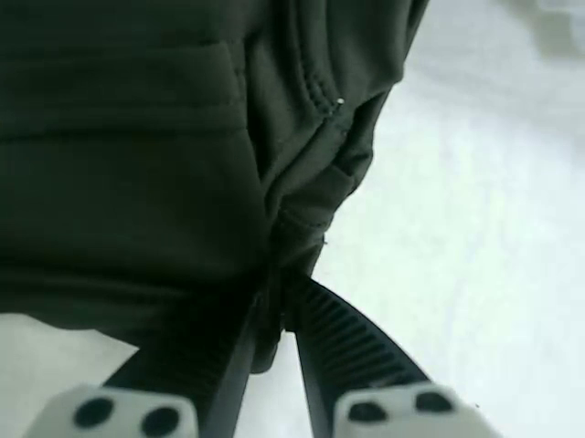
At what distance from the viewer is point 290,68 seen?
0.372 ft

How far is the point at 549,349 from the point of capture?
0.14 m

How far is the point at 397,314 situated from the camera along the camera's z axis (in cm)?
13.1

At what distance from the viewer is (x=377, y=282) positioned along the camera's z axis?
0.13m

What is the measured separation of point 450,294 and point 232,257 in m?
0.07

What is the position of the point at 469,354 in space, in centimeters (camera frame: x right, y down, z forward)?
(5.5, 4.4, 13.5)

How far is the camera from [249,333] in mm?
105

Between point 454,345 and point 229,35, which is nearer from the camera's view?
point 229,35

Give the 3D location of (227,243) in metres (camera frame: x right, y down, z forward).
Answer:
(-0.022, 0.007, 0.122)

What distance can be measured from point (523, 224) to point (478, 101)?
0.04m

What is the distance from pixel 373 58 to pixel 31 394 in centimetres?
13.8

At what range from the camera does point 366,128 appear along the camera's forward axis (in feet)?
0.39

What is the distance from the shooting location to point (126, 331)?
0.395 ft

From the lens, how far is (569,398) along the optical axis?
0.465 feet

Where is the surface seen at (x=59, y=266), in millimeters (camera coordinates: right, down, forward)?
(-69, 13, 117)

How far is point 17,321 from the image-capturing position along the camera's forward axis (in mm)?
118

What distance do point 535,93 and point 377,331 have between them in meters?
0.09

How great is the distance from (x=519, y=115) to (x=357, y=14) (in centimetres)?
5.9

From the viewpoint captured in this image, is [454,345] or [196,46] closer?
[196,46]

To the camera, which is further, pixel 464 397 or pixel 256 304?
pixel 464 397
